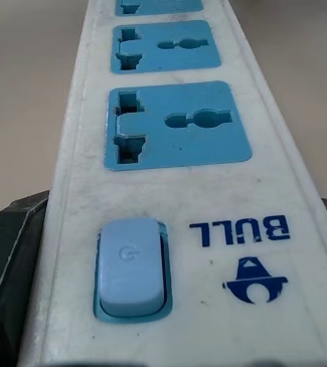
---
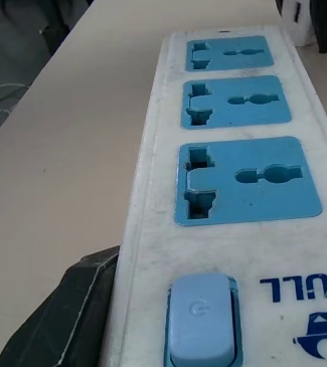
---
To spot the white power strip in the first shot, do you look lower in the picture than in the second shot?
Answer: No
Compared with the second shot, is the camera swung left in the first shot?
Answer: No
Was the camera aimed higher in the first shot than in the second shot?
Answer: No
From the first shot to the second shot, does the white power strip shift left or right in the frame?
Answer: Right
